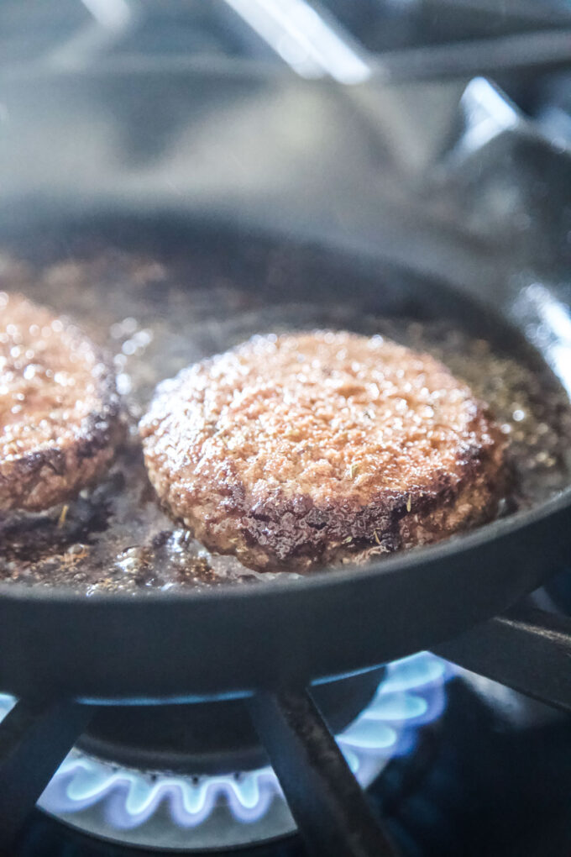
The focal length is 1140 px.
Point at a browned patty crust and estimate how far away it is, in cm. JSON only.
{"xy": [322, 449], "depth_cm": 31.0}
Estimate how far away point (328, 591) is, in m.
0.230
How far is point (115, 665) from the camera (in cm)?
24.2
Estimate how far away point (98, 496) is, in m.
0.327
